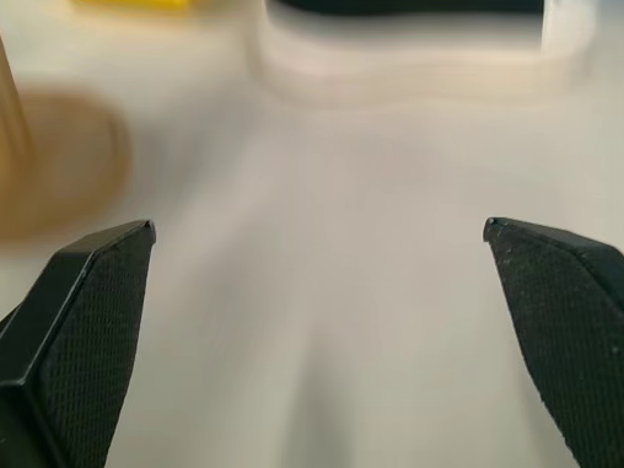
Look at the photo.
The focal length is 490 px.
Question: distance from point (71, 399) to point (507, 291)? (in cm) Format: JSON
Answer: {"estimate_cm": 8.0}

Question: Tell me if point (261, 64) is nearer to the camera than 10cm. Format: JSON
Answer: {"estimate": false}

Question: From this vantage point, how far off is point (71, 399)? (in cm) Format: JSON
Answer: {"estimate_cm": 6.3}

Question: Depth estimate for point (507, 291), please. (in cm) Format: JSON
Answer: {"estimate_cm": 9.9}

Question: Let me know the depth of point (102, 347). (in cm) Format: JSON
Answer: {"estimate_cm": 7.2}

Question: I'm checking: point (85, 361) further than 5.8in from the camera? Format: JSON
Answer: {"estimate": false}

